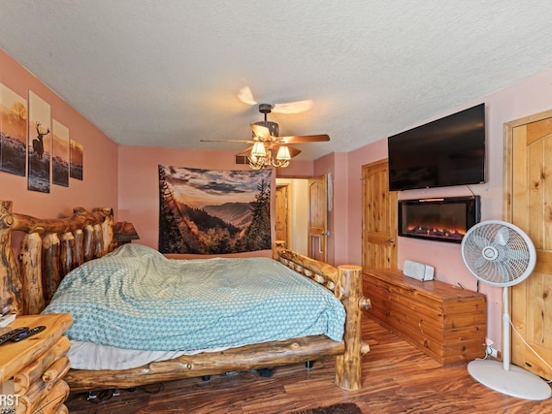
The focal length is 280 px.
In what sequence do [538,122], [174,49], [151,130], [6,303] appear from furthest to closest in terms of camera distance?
1. [151,130]
2. [538,122]
3. [174,49]
4. [6,303]

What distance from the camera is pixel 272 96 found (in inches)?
95.0

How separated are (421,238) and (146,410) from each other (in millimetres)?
3051

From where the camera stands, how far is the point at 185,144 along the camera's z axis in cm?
418

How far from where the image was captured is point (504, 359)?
2.22 meters

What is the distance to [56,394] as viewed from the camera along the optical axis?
1.30 metres

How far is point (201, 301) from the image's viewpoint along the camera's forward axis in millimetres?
1859

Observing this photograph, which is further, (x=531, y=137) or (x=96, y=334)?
(x=531, y=137)

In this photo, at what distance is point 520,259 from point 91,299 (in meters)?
2.91

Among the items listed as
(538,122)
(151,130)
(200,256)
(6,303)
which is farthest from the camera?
(200,256)

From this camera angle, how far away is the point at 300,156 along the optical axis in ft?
16.8

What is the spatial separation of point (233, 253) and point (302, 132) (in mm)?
2274

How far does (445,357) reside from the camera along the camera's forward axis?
2377 mm

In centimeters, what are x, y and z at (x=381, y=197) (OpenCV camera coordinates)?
(149, -14, 393)

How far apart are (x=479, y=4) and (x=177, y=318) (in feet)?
7.90

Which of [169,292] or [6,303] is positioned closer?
[6,303]

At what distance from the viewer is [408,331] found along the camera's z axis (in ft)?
9.07

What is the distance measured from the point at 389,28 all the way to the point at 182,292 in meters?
2.15

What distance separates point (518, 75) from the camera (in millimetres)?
2166

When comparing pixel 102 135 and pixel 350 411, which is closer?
pixel 350 411

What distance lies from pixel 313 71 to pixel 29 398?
233 cm

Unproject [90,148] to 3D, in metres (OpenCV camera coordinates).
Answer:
(-2.12, -0.66, 3.14)

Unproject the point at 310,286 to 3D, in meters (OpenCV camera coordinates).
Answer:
(0.27, 0.62, 2.15)
